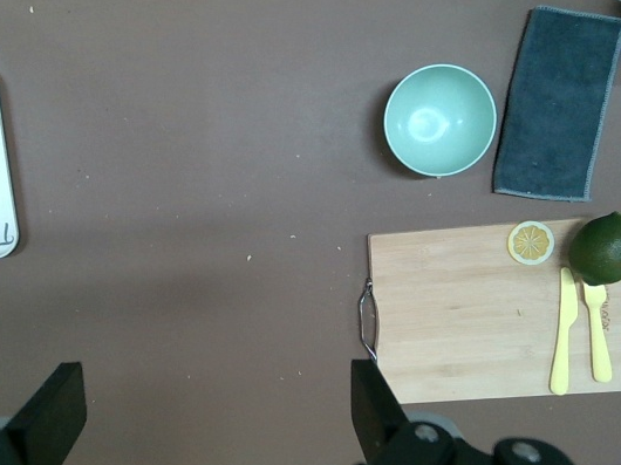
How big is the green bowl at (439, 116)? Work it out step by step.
True size ≈ 13.0 cm
Edges: (384, 120), (496, 120)
Size in the image = 496 - 384 = 112 px
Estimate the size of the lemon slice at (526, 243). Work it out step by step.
True size ≈ 6.1 cm
Edges: (507, 243), (554, 243)
Size in the image = 554 - 507 = 47 px
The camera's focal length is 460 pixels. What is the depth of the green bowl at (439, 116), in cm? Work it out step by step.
Distance = focal length × true size / size in the image = 460 × 13.0 / 112 = 53.4 cm
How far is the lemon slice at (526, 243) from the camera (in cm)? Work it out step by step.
Distance = focal length × true size / size in the image = 460 × 6.1 / 47 = 59.7 cm
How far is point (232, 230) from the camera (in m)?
0.62
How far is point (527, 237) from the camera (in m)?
0.59
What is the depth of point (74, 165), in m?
0.62
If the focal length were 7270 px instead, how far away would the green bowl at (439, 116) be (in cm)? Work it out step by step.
Distance = focal length × true size / size in the image = 7270 × 13.0 / 112 = 843.8 cm
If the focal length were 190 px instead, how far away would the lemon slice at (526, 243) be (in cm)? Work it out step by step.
Distance = focal length × true size / size in the image = 190 × 6.1 / 47 = 24.7 cm
